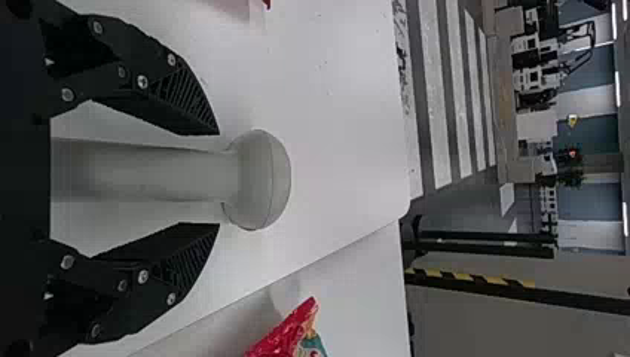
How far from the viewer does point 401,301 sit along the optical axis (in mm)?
610

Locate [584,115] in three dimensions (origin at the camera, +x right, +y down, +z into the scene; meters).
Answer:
(9.474, -2.216, 11.451)

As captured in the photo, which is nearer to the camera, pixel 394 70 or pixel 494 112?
pixel 394 70

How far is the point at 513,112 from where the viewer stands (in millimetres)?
6741

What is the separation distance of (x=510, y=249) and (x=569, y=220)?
13054 mm

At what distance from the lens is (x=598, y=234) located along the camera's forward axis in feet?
37.659

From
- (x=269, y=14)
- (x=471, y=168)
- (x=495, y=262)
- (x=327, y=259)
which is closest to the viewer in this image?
(x=269, y=14)

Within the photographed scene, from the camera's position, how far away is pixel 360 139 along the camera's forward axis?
428mm

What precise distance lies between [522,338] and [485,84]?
14.424 feet

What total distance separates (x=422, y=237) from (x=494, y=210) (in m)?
3.403

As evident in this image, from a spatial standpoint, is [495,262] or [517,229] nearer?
[495,262]

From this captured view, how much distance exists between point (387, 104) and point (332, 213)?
0.217 metres

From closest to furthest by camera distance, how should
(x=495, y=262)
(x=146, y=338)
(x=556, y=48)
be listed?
(x=146, y=338) → (x=495, y=262) → (x=556, y=48)

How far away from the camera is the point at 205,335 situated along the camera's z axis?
275 mm

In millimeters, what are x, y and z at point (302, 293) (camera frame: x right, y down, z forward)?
(-21, 139, 383)

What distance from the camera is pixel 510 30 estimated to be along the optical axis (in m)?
5.640

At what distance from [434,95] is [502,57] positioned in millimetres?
4444

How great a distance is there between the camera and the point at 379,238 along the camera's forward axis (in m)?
0.552

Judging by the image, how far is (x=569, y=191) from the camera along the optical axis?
39.072ft

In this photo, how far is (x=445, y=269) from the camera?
7.220 ft

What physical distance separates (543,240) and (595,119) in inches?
494.55

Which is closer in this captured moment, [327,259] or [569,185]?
[327,259]

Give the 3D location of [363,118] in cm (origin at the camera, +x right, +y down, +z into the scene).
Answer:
(5.8, -8.0, 43.7)
